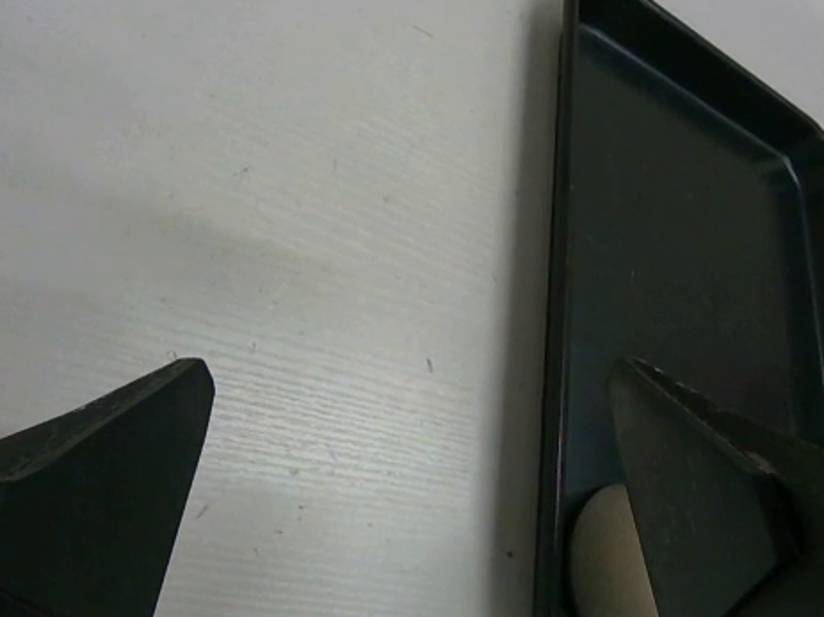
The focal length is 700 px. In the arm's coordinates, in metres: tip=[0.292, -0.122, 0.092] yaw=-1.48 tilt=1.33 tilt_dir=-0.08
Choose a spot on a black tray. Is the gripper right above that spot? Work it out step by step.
Black tray: at (709, 248)
Where the gripper would land: (264, 439)
Gap right in the picture ≈ 0.236 m
Gap up in the picture ≈ 0.127 m
Picture right, in the arm's axes = (cos(yaw), sin(yaw)) = (cos(-1.48), sin(-1.48)) = (0.091, -0.996)
Picture up, in the arm's axes = (-sin(yaw), cos(yaw)) = (0.996, 0.091)
Move = gap right * picture right + gap up * picture up = 0.236 * (0.091, -0.996) + 0.127 * (0.996, 0.091) = (0.148, -0.223) m
Goal = tip + move = (0.292, -0.122) + (0.148, -0.223) = (0.440, -0.345) m
Distance to move = sqrt(0.148^2 + (-0.223)^2) = 0.268 m
Lined up (within 0.02 m)? 0.268 >= 0.02, so no
